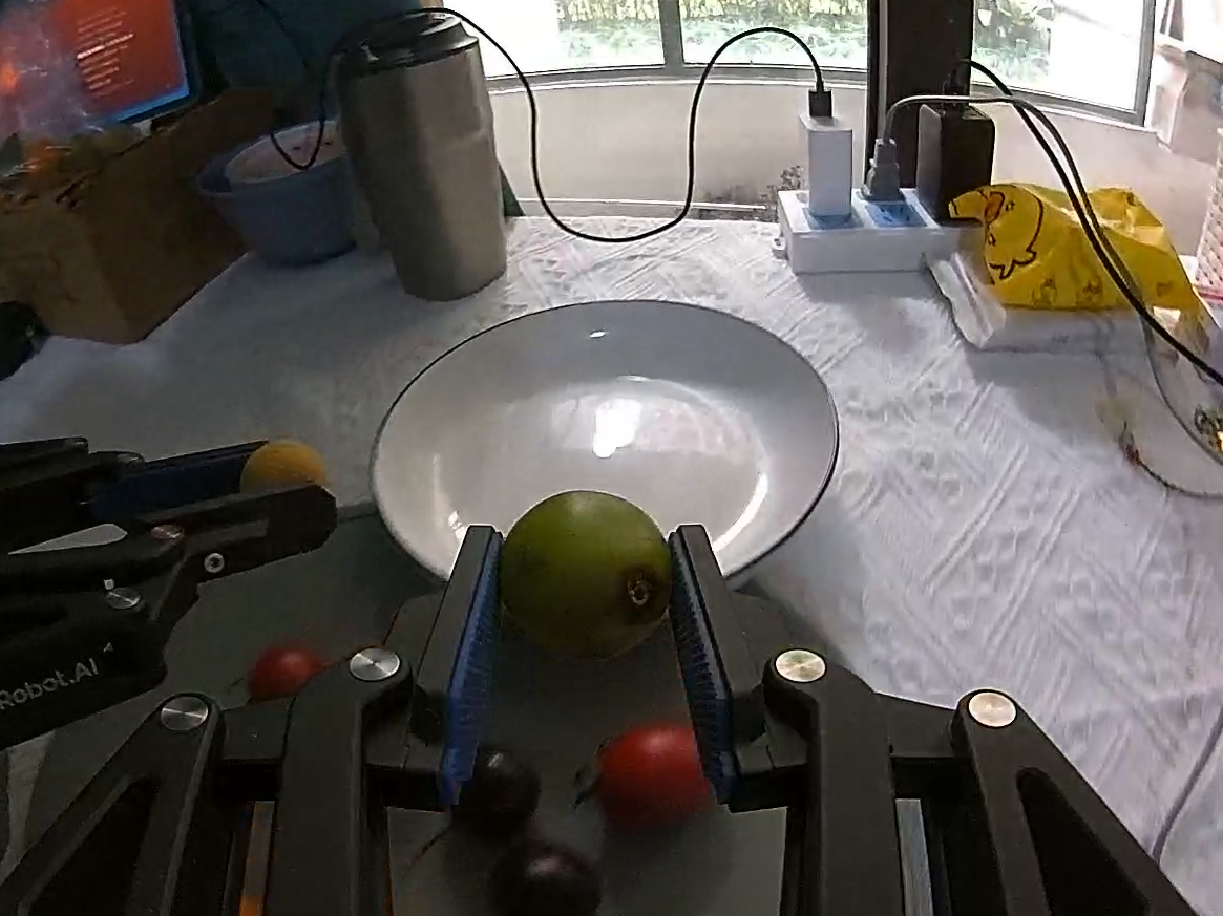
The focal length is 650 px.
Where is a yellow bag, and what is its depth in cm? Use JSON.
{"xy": [1038, 257], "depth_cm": 26.1}
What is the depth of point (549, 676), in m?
0.192
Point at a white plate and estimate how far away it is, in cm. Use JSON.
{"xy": [682, 409], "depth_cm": 27.9}
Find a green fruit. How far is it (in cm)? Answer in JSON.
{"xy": [583, 566], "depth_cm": 10.7}
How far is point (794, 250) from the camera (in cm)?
36.7
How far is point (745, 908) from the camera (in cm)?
12.2
